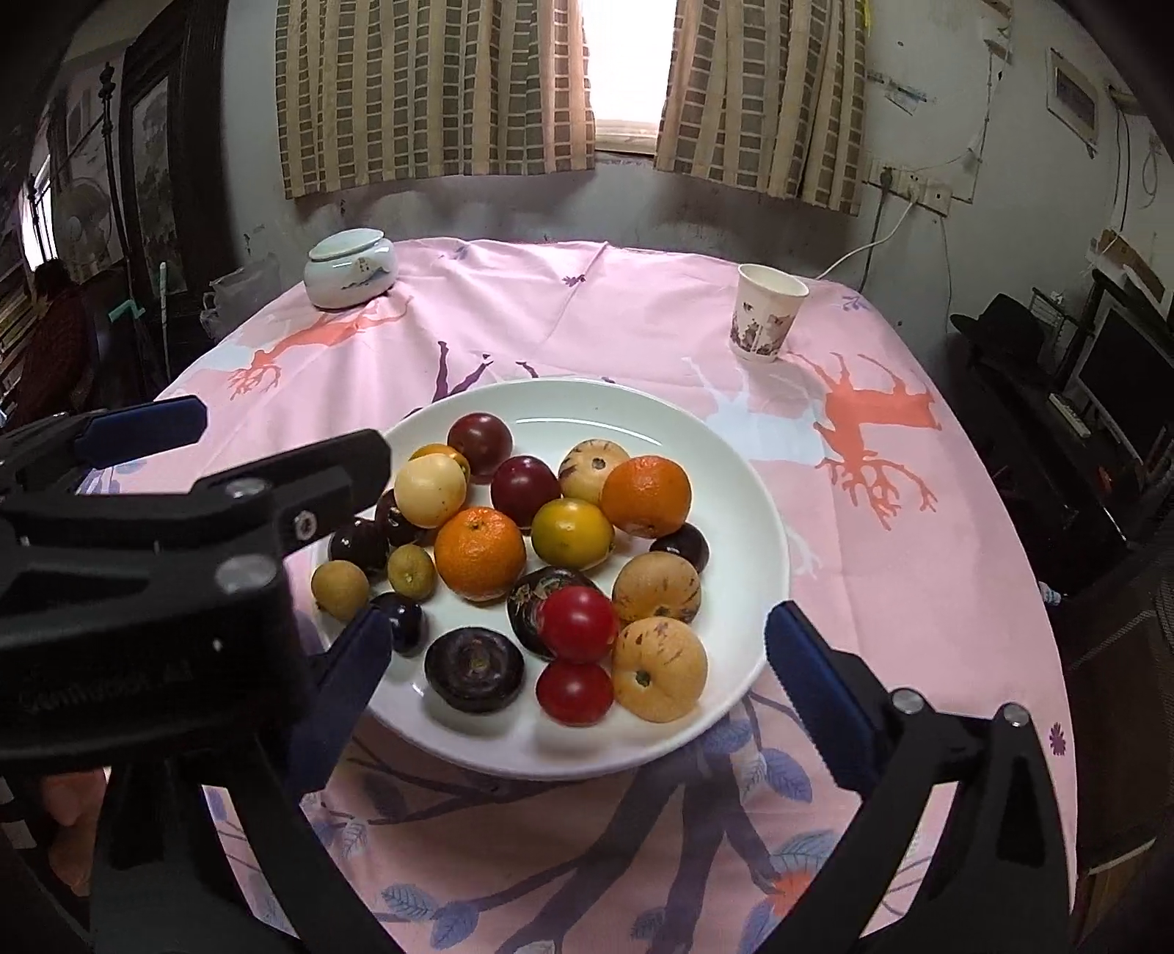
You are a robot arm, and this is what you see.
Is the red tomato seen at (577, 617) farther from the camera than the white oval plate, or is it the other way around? white oval plate
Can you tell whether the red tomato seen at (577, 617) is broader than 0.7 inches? yep
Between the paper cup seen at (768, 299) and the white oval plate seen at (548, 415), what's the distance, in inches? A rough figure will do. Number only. 9
